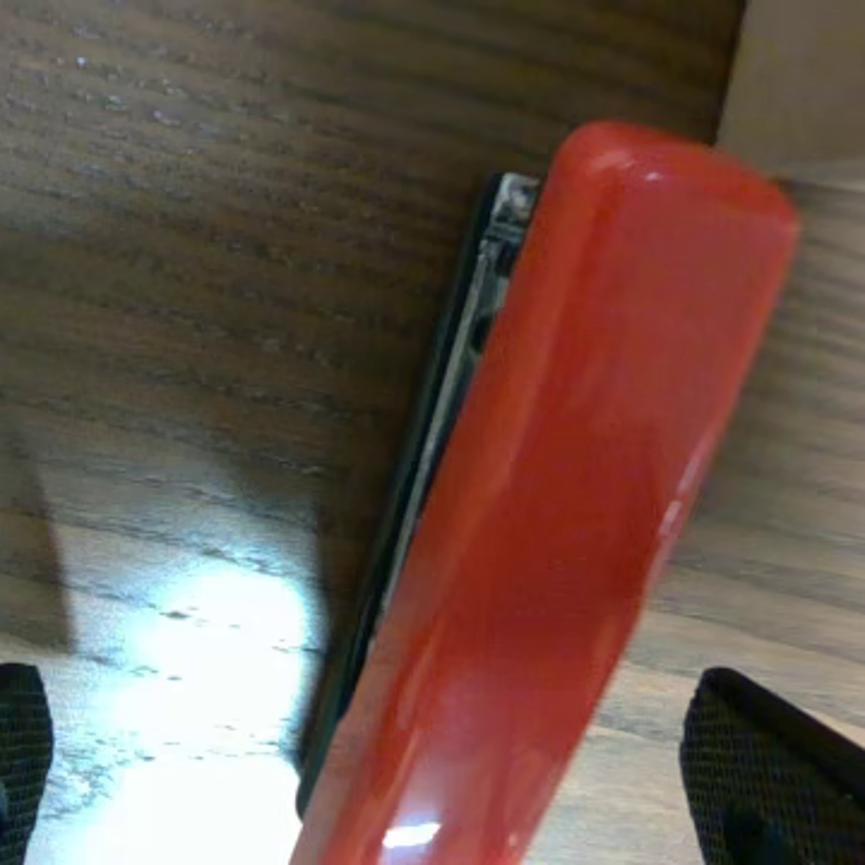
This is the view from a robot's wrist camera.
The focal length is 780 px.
**Question:** How should I move — left/right, up/down — so the gripper aims at the red stapler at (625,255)?
**Answer:** 21 millimetres right, then 59 millimetres up

